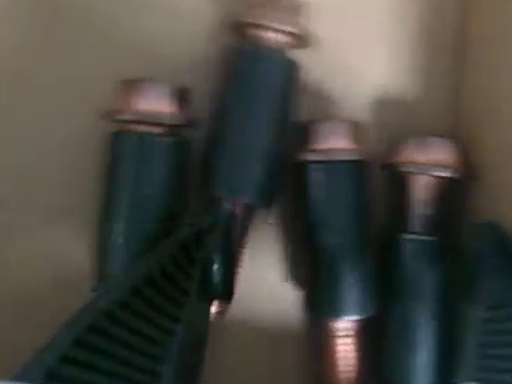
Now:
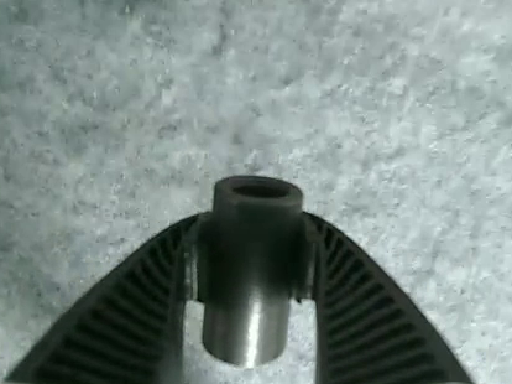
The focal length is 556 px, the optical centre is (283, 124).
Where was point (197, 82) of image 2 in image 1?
out of view
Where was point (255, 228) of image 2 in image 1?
moved
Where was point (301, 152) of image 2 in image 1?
out of view
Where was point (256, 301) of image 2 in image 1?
moved
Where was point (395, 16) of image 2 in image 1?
out of view
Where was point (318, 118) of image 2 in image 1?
out of view
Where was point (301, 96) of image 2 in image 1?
out of view
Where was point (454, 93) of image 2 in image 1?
out of view
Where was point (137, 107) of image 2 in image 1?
out of view
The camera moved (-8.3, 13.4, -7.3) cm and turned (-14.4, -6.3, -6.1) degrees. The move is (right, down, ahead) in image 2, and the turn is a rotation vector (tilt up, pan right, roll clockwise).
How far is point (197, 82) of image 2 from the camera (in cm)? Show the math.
Same point in image 1: out of view, so can't triangulate
Estimated depth ≈ 23.4 cm
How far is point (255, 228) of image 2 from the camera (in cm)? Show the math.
Same point in image 1: it moved, so can't triangulate
Estimated depth ≈ 11.1 cm
